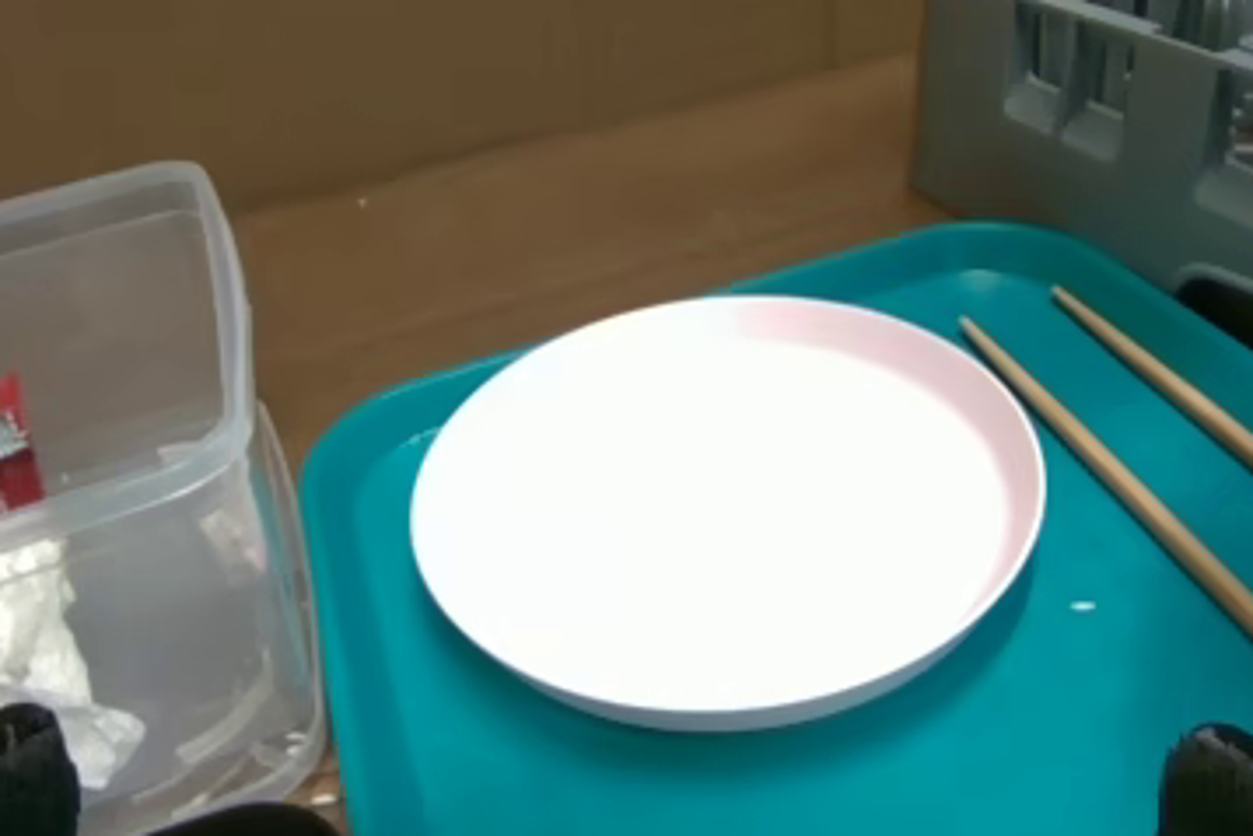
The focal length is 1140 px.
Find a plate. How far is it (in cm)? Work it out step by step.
Pixel: (733, 498)
Edge pixels: (414, 514), (1041, 514)
Apparent size = 1041 - 414 = 627 px
True size ≈ 18.3 cm
Distance = focal length · true size / apparent size = 1140 · 18.3 / 627 = 33.3 cm
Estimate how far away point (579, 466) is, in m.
0.375
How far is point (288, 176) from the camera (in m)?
0.595
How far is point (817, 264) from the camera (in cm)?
44.1
